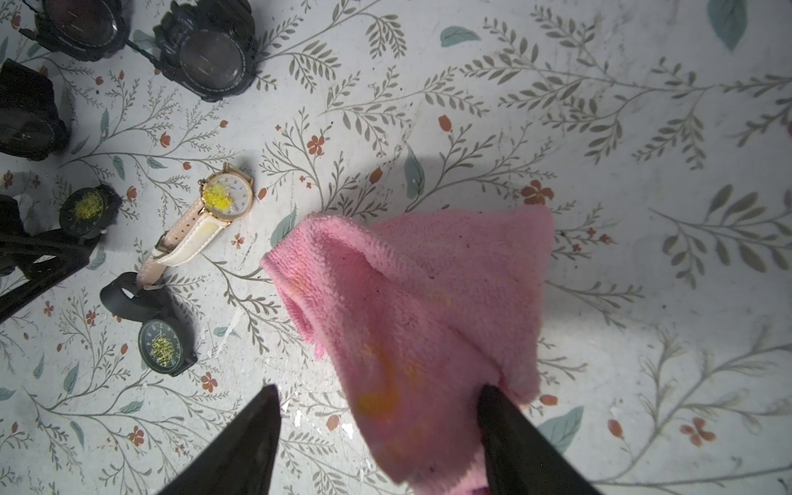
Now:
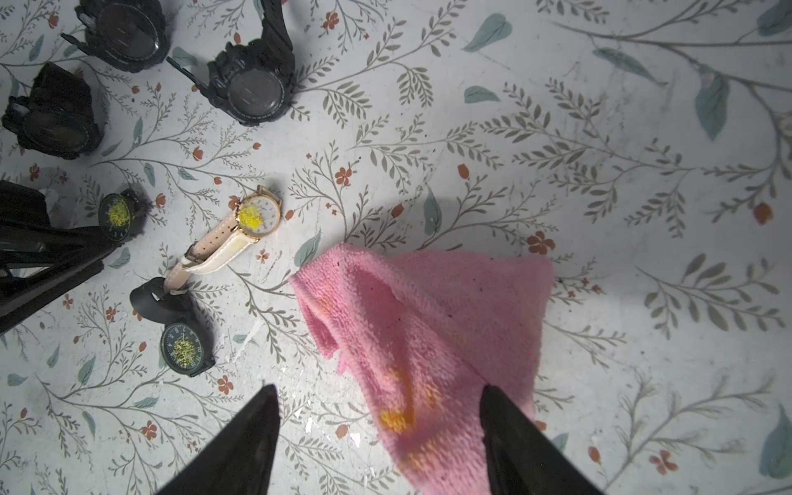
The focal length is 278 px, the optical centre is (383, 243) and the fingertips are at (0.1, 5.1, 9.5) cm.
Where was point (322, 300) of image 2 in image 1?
[295, 279]
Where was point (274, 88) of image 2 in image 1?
[232, 54]
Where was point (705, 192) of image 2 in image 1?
[727, 113]
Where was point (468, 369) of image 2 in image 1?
[455, 337]
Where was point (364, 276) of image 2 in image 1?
[334, 244]
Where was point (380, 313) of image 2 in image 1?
[353, 284]
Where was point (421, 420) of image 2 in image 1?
[403, 401]
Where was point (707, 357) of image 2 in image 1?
[742, 305]
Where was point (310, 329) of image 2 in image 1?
[291, 314]
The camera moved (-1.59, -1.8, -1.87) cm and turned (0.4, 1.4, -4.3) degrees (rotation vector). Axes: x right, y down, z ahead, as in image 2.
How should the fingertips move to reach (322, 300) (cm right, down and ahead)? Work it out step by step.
Same point in image 1: (295, 279)
Lens distortion: small
With the camera's turn undone = (295, 279) rotated by (-0.4, -1.4, 4.3) degrees = (285, 274)
Shift in x = 285 - 322 = -37 px
Pixels from centre = 285 - 383 = -98 px
Depth = (focal length * move right - pixels from centre * move ahead) / shift = (278 * (-1.59) - (-98) * (-1.87)) / (-37) = (-442.02 - 183.26) / (-37) = -625.28 / (-37) = 16.9 cm
Right of the camera ≈ -3.7 cm
Down from the camera ≈ 3.2 cm
From the fingertips = (right, down, depth) - fingertips = (-3.7, 3.2, 16.9) - (0.1, 5.1, 9.5) = (-3.8, -1.9, 7.4) cm
Between the fingers? no
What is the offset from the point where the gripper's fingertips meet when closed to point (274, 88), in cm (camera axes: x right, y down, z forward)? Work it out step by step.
Same point in image 1: (232, 54)
Lens distortion: small
With the camera's turn undone = (232, 54) rotated by (-0.4, -1.4, 4.3) degrees = (239, 43)
Shift in y = 43 - 88 = -45 px
Pixels from centre = 43 - 243 = -200 px
Depth = (focal length * move down - pixels from centre * move ahead) / shift = (278 * (-1.8) - (-200) * (-1.87)) / (-45) = (-500.4 - 374) / (-45) = -874.4 / (-45) = 19.4 cm
Right of the camera ≈ -7.6 cm
Down from the camera ≈ -10.1 cm
From the fingertips = (right, down, depth) - fingertips = (-7.6, -10.1, 19.4) - (0.1, 5.1, 9.5) = (-7.7, -15.2, 9.9) cm
Between the fingers? no
